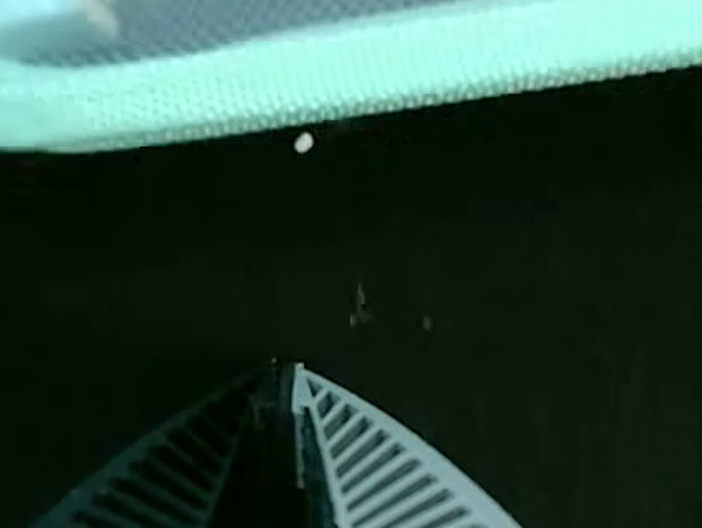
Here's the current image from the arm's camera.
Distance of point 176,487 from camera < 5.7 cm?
No
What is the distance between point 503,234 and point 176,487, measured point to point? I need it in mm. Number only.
79
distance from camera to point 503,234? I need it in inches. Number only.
5.7
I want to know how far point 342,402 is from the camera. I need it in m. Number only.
0.119
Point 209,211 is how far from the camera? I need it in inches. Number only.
5.9
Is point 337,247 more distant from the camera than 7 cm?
Yes
